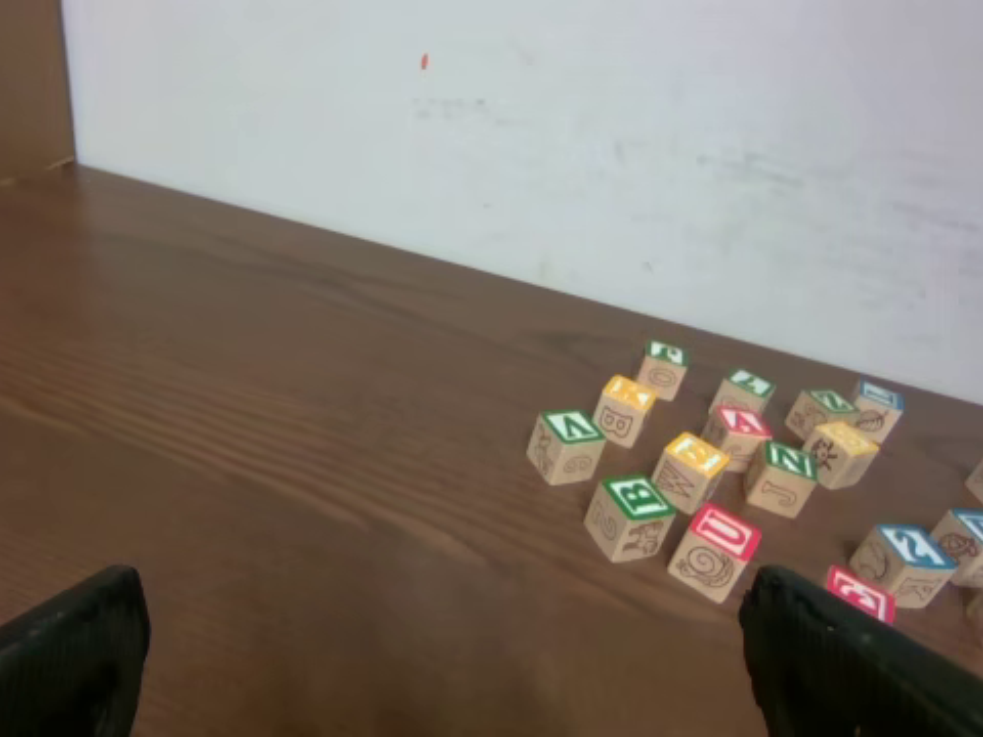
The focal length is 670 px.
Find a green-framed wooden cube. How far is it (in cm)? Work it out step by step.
Location: (631, 512)
Endpoints: (608, 556), (647, 479)
Apparent size = √((647 - 608)² + (556 - 479)²) = 86 px
True size ≈ 4.5 cm
Distance = focal length × true size / apparent size = 670 × 4.5 / 86 = 35.1 cm
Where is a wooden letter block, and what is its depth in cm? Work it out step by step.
Location: (713, 553)
Endpoints: (694, 587), (733, 518)
Apparent size = √((733 - 694)² + (587 - 518)²) = 79 px
True size ≈ 4.0 cm
Distance = focal length × true size / apparent size = 670 × 4.0 / 79 = 33.9 cm
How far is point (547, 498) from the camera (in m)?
0.371
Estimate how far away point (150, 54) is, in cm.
61.9
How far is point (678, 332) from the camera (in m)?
0.589
